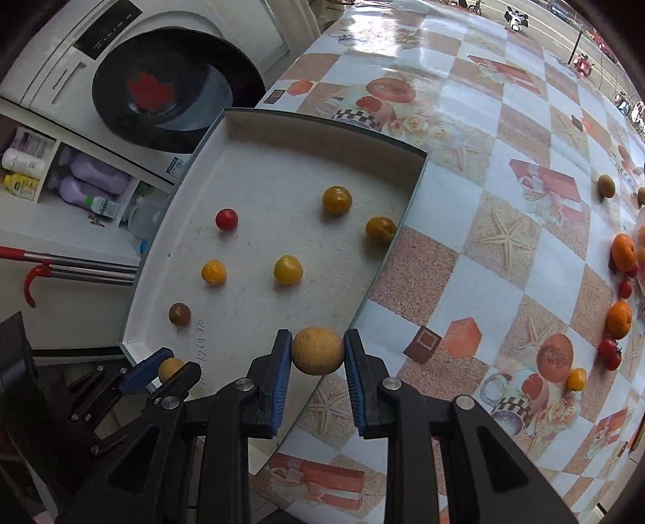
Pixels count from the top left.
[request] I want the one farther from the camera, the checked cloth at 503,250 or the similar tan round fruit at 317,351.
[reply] That's the checked cloth.
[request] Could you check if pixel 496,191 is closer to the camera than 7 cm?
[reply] no
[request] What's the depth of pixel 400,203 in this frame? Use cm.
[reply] It's about 18.0 cm away.
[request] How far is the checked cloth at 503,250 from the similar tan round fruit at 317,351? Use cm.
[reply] I get 16.3 cm.
